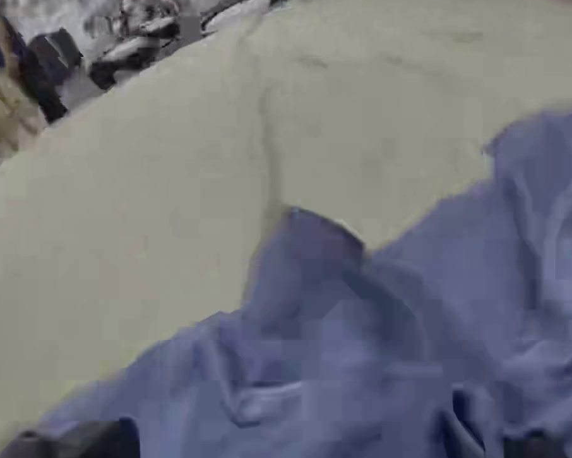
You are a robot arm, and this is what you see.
> Let me know the depth of the spot at <214, 227>. Give it in inches. Number only.
8.0
> Which is nearer in depth, the spot at <202, 135> or the spot at <200, 289>?
spot at <200, 289>
> closer to camera: the spot at <369, 22> or the spot at <567, 57>?
spot at <567, 57>
> distance from the spot at <17, 355> to the spot at <200, 289>? Give it in inches. Number only.
5.4
> Straight-line distance, the spot at <567, 57> to the spot at <202, 135>? Give it in inches. Number only.
14.2
